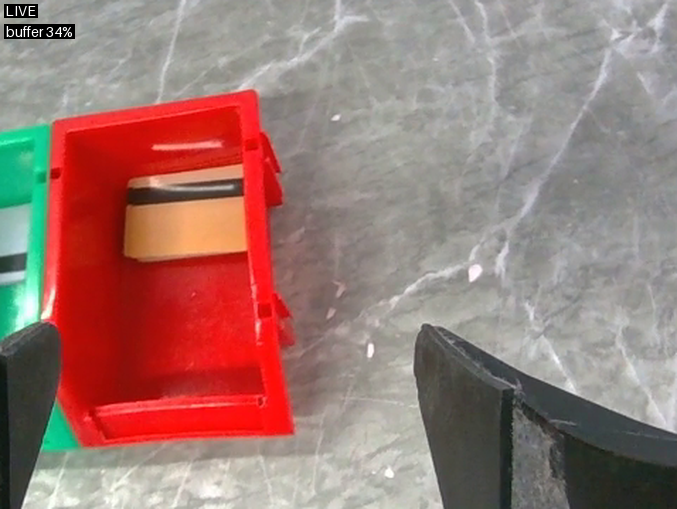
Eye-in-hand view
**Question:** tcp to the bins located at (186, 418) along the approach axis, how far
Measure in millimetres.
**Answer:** 63 mm

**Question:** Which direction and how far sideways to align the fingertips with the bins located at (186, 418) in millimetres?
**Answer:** left: 33 mm

